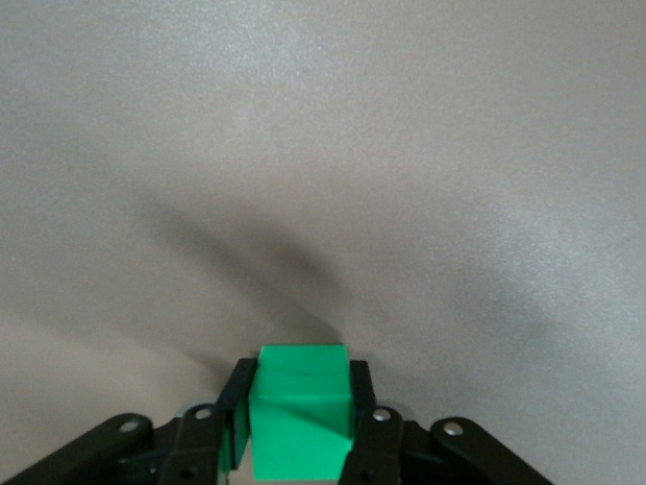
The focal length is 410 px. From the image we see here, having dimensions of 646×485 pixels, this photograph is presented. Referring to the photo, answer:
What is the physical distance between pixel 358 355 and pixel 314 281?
35 mm

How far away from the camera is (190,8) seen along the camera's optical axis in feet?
0.431

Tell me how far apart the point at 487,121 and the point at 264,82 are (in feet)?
0.254

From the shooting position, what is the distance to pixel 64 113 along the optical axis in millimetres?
140

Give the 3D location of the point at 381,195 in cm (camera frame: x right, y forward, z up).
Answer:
(2.1, 14.5, 1.7)

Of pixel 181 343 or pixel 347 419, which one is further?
pixel 181 343

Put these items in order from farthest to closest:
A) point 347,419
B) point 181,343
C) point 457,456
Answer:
point 181,343, point 347,419, point 457,456

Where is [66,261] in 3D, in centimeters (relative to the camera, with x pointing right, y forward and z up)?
(-9.6, 15.2, -0.7)

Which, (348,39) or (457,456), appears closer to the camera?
(457,456)

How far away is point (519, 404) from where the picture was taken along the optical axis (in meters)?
0.163

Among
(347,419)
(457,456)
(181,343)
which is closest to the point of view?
(457,456)

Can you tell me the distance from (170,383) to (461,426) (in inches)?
4.47

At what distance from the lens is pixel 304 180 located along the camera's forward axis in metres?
0.144

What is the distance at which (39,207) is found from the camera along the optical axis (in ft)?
0.483

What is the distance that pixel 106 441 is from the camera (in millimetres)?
102

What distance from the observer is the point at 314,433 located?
0.132m

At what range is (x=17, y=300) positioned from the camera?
0.155 metres

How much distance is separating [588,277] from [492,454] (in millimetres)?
89

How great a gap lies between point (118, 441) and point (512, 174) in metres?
0.147

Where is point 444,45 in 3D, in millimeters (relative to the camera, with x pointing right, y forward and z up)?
(40, 133, 65)

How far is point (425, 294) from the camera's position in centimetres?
15.3

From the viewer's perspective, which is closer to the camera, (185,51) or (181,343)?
(185,51)

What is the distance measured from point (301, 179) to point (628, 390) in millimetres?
157
